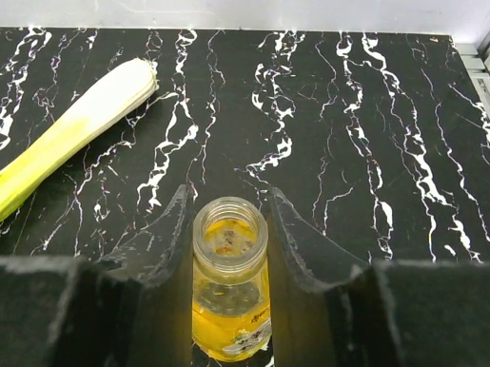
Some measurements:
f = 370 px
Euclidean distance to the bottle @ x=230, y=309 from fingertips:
0.046 meters
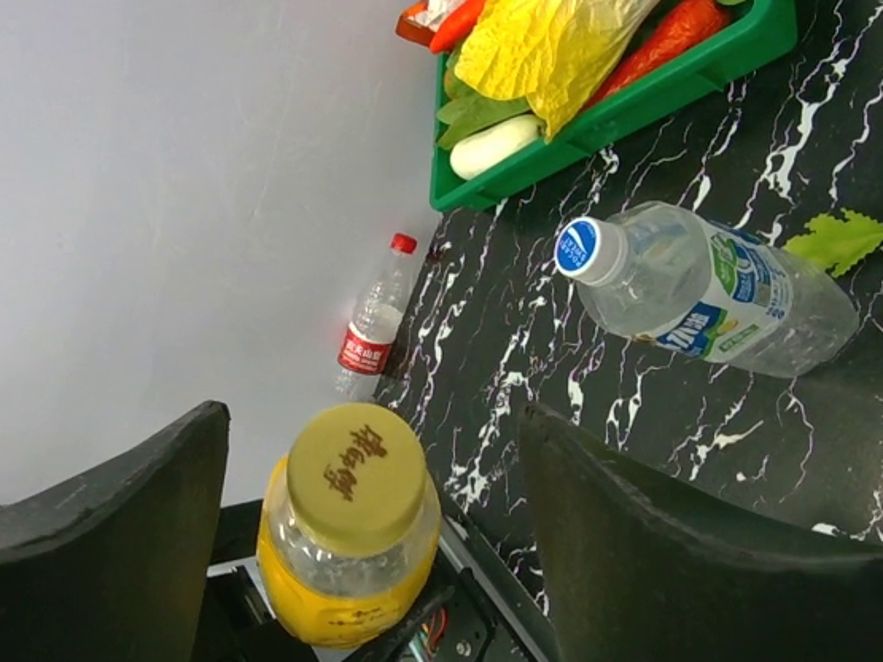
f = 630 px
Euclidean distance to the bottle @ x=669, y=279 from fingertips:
0.202 meters
